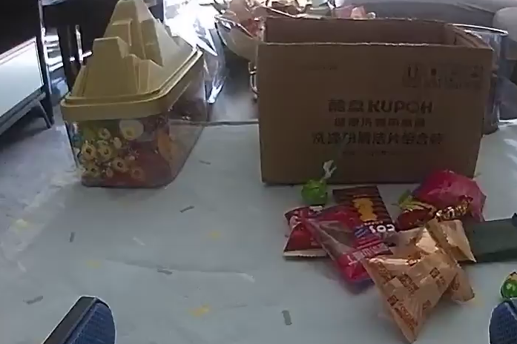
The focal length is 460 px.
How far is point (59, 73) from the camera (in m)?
2.135
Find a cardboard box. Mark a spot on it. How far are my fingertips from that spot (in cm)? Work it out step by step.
Where the fingertips would meet: pixel (300, 290), depth ≈ 13.1 cm
Cardboard box: pixel (383, 97), depth ≈ 43.1 cm
Forward = object depth − fingertip depth = 43.1 − 13.1 = 30.0 cm
Right of the fingertips ≈ 7.9 cm
Down from the fingertips ≈ -10.6 cm
Distance = √(forward² + right² + down²) = √(30.0² + 7.9² + (-10.6)²) = 32.8 cm
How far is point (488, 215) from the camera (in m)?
0.426
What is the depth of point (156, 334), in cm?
29.5
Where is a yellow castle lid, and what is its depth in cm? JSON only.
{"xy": [136, 73], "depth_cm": 44.1}
